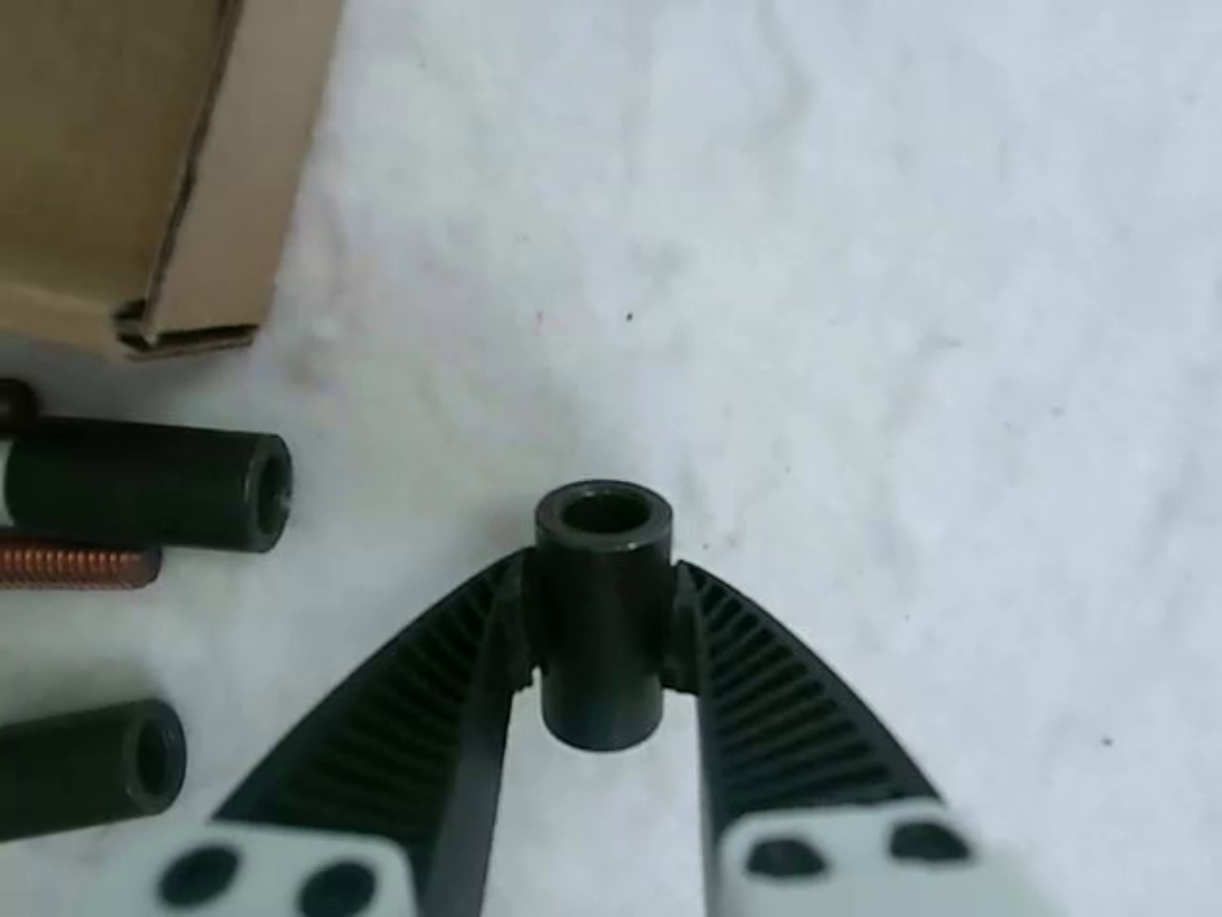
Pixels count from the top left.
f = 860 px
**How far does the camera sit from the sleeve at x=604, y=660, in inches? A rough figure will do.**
5 in.

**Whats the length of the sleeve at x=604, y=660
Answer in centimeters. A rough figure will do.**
4 cm.

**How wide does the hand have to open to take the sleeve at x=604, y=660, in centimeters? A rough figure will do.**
2 cm.

